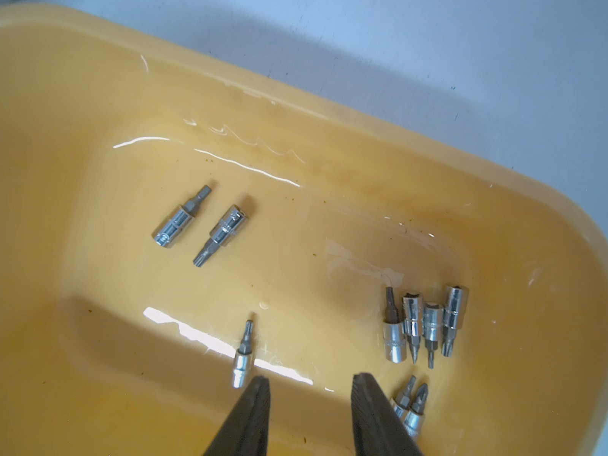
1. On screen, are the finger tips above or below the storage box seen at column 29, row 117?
below
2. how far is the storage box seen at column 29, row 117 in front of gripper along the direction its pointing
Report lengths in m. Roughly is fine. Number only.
0.05
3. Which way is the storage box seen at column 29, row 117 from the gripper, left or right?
left
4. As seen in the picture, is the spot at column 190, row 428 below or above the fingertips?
below
